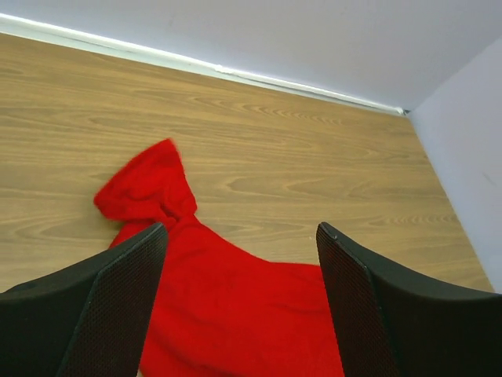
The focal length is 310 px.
Q: I need the distance between the fingertips and the red cloth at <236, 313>.
A: From the end effector fingertips to the red cloth it is 27.4 centimeters.
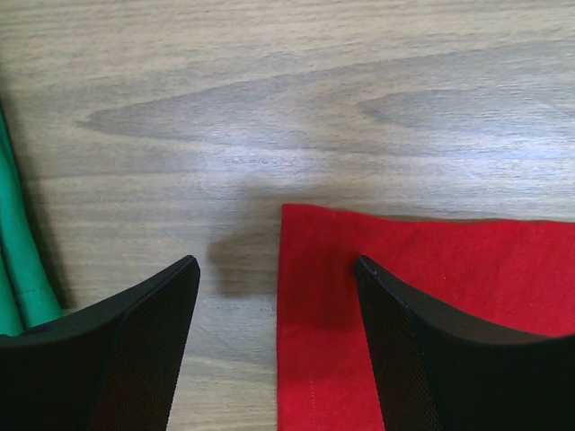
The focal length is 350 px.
Q: I need the distance between the fingertips and the red cloth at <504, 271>.
A: From the end effector fingertips to the red cloth it is 9.7 centimeters.
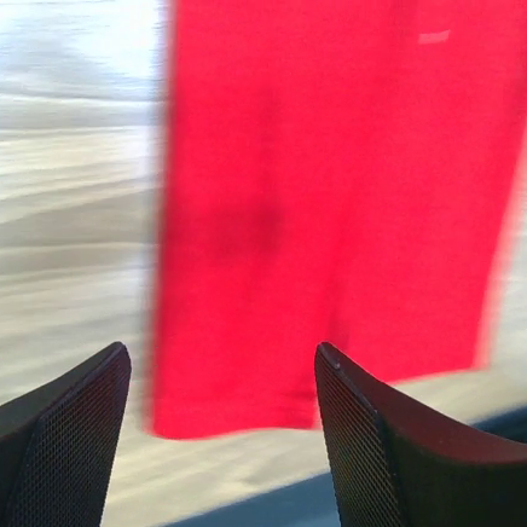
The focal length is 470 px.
Q: I need the distance between the fingertips and the red cloth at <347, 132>.
A: From the end effector fingertips to the red cloth it is 13.8 centimeters.
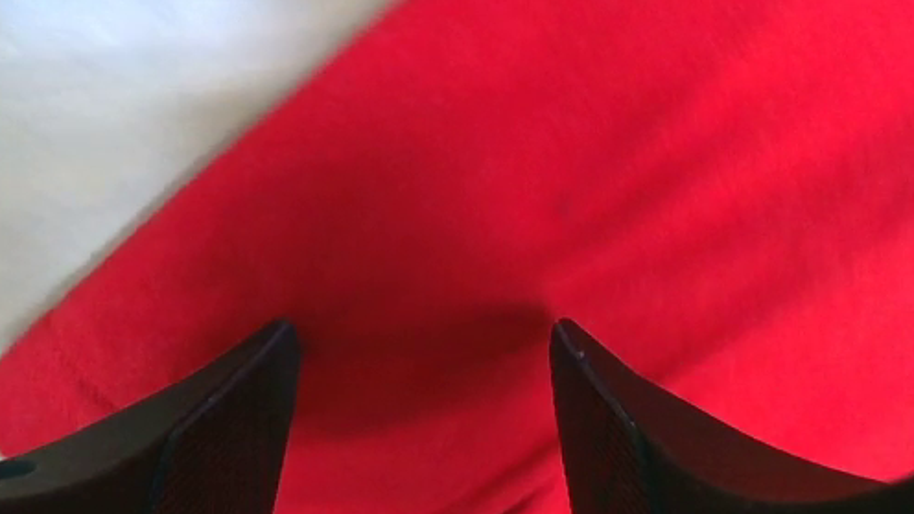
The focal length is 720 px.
Q: I need the distance between the fingertips and the red cloth at <704, 107>.
A: From the end effector fingertips to the red cloth at <704, 107> it is 7.1 centimeters.
